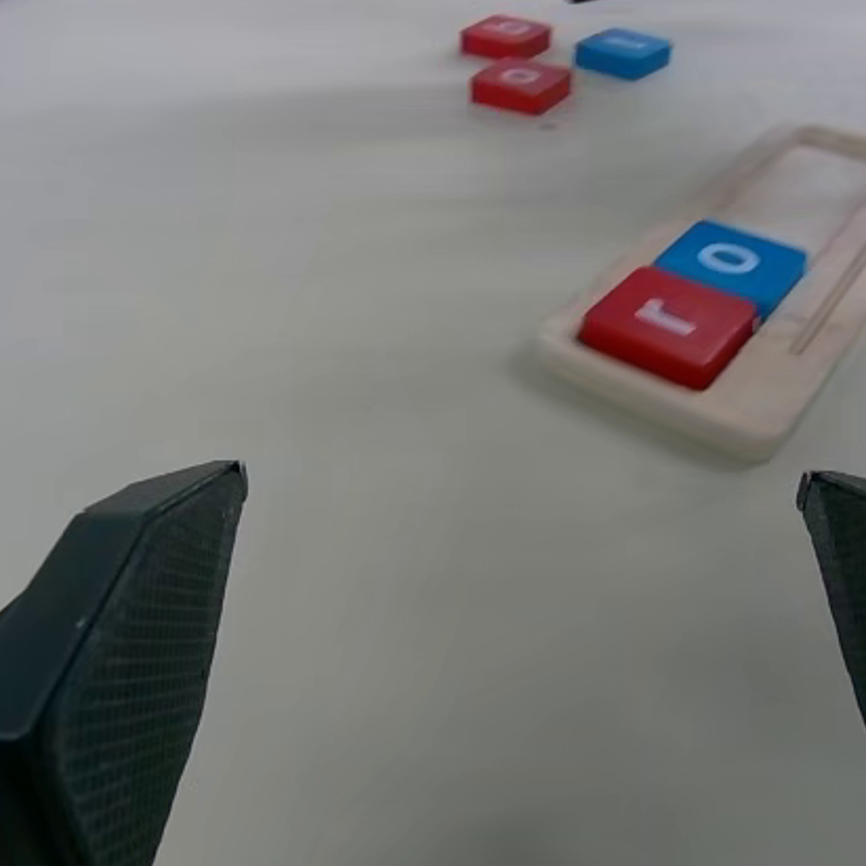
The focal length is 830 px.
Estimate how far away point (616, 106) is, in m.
0.328
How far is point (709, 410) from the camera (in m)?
0.181
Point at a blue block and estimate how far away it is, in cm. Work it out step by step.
Pixel: (715, 255)
Opposite edges: (682, 235), (792, 289)
Apparent span = √((792 − 682)² + (289 − 235)²) = 123 px
Physical span ≈ 3.3 cm
Distance from the camera = focal length × physical span / apparent span = 830 × 3.3 / 123 = 22.3 cm
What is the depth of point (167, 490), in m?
0.084
